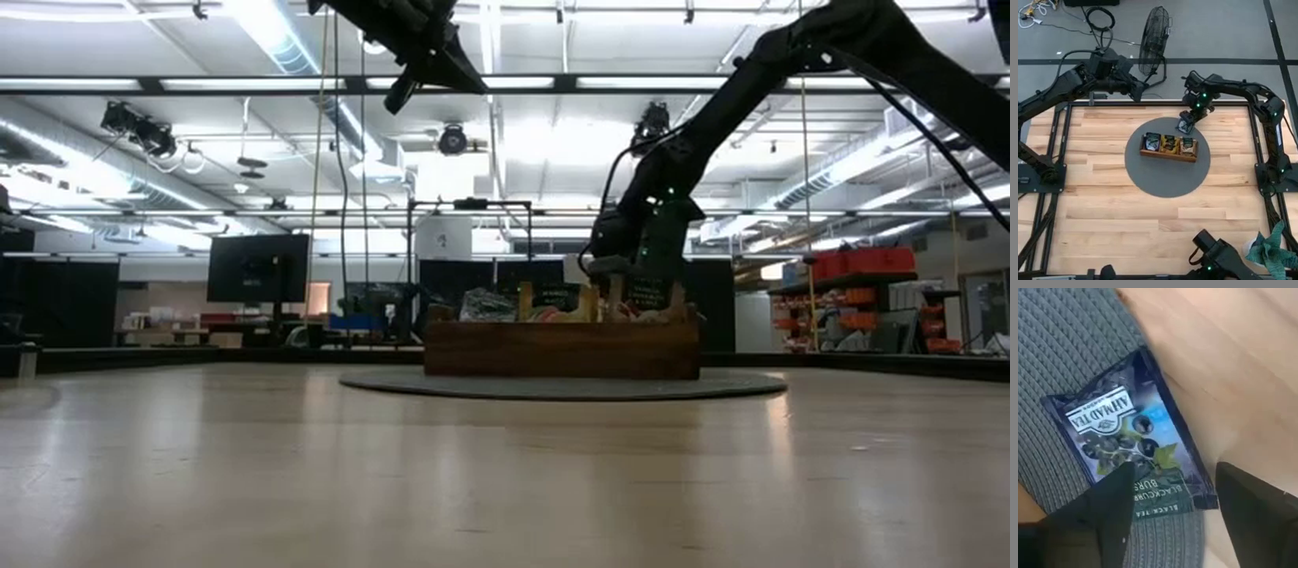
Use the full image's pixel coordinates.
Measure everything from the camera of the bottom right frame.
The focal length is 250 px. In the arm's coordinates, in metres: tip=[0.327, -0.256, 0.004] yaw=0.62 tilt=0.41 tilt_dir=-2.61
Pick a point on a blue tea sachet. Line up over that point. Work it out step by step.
Blue tea sachet: pixel (1127, 436)
Where the gripper would land: (1178, 472)
Error right in the picture ~ -0.023 m
Error up in the picture ~ 0.015 m
Picture right, in the arm's axes = (cos(yaw), sin(yaw)) = (cos(0.62), sin(0.62)) = (0.814, 0.581)
Picture up, in the arm's axes = (-sin(yaw), cos(yaw)) = (-0.581, 0.814)
Move = error right * picture right + error up * picture up = -0.023 * (0.814, 0.581) + 0.015 * (-0.581, 0.814) = (-0.027, -0.001) m
Target = tip + move = (0.327, -0.256) + (-0.027, -0.001) = (0.300, -0.257) m
Distance to move = sqrt((-0.027)**2 + (-0.001)**2) = 0.027 m
Already lined up (within 0.02 m)? 0.027 >= 0.02, so no
